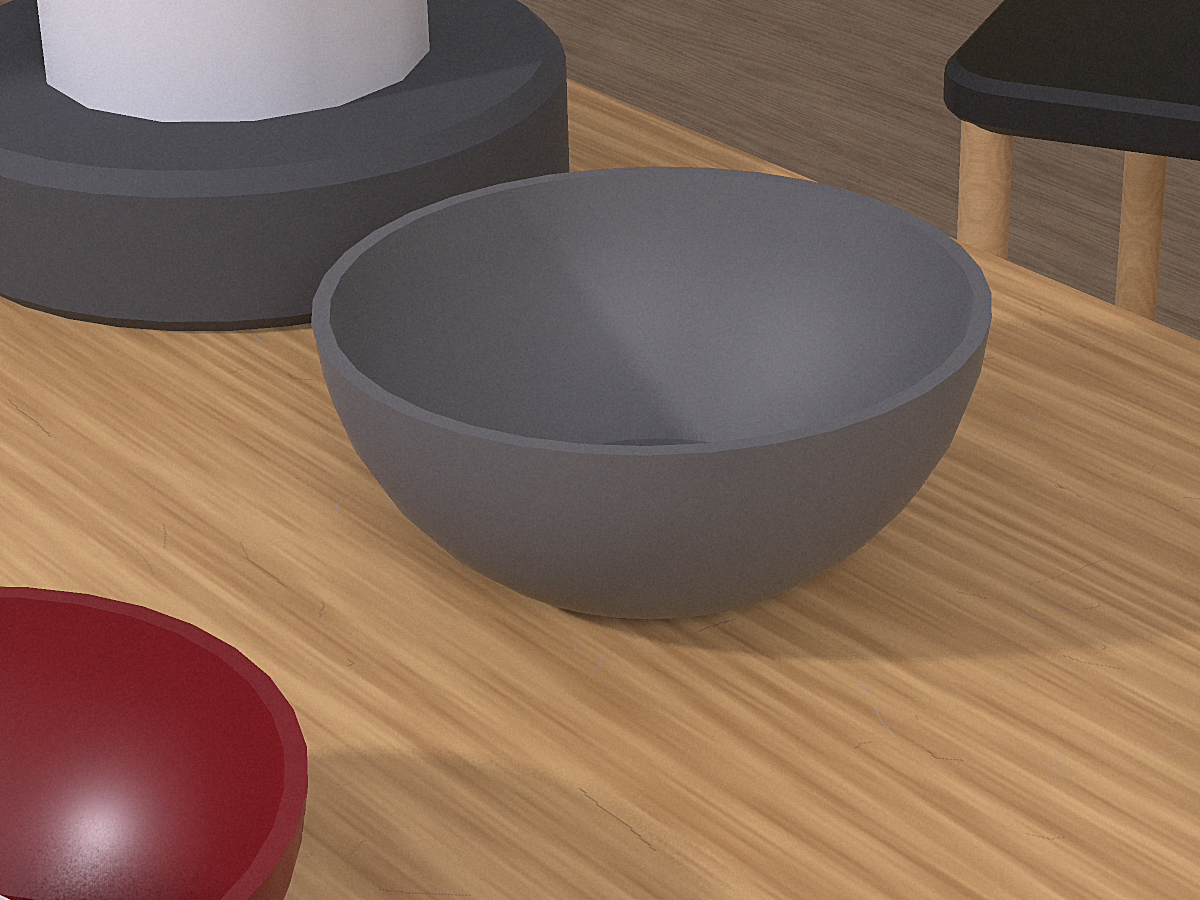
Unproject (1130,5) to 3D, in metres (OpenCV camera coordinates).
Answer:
(0.298, -0.250, 1.626)

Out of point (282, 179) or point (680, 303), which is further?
point (282, 179)

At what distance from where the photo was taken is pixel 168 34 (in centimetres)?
58.5

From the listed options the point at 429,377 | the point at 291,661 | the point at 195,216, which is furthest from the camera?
the point at 195,216

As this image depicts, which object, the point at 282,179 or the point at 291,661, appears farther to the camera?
the point at 282,179

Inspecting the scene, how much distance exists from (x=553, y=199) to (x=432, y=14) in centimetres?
13.3

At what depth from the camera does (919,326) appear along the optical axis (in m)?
0.51

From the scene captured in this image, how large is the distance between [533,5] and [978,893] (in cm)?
267.8

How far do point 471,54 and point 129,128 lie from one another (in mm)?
79

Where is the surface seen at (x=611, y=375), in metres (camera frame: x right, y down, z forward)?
(0.002, -0.014, 0.533)

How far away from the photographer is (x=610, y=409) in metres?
0.53

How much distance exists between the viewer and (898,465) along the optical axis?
45.4 centimetres

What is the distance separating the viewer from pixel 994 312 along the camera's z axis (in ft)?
1.92

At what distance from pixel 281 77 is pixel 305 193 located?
0.03m

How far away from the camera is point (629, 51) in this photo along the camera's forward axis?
9.537ft

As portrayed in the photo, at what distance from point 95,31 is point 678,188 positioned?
0.452 feet

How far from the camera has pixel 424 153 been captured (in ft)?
1.91

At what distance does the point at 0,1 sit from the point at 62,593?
277.7 centimetres

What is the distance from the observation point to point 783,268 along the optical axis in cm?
52.8

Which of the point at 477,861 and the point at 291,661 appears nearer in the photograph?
the point at 477,861

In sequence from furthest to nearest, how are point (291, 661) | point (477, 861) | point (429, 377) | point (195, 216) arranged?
point (195, 216) → point (429, 377) → point (291, 661) → point (477, 861)

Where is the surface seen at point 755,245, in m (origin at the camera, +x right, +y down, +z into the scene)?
(0.028, -0.037, 0.530)

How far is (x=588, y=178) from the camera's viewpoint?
0.53 meters
